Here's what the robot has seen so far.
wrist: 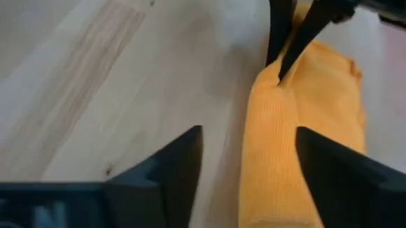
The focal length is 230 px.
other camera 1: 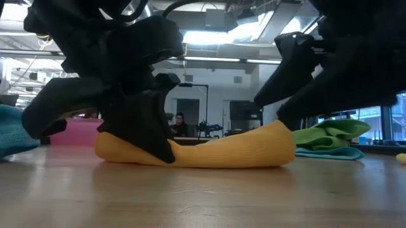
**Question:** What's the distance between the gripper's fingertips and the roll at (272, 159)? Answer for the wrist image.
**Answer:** 0.054 metres

